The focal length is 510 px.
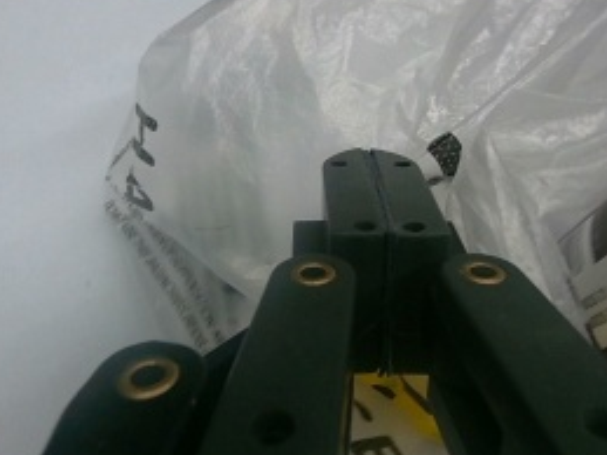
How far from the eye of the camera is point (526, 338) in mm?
62

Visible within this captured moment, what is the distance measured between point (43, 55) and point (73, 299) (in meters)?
0.107

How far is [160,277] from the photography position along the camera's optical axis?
0.154 m

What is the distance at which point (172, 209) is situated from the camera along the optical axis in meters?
0.164

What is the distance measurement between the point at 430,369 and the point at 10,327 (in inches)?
4.61

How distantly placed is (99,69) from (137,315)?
0.353ft

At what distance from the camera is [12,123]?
0.182 m

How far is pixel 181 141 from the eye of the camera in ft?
0.554

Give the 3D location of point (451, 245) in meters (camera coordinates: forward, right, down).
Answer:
(0.089, 0.026, 0.003)

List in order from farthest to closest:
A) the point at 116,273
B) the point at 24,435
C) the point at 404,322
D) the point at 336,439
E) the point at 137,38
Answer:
the point at 137,38 > the point at 116,273 > the point at 24,435 > the point at 404,322 > the point at 336,439

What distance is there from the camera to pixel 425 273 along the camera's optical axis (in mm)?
86

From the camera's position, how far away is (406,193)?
100mm

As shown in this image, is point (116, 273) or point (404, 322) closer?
point (404, 322)

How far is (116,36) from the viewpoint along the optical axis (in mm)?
216

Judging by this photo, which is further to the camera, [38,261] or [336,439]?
[38,261]

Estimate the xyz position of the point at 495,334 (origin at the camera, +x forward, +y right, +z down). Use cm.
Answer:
(6.3, 2.4, 1.3)

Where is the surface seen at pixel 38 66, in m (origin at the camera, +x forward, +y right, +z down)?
(0.198, -0.101, -0.062)

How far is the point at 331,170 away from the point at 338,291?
47 mm

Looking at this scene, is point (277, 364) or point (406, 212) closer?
point (277, 364)

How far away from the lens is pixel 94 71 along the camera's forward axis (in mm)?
203

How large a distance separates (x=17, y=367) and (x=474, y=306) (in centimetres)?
12.4

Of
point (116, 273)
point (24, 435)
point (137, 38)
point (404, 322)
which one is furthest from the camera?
point (137, 38)
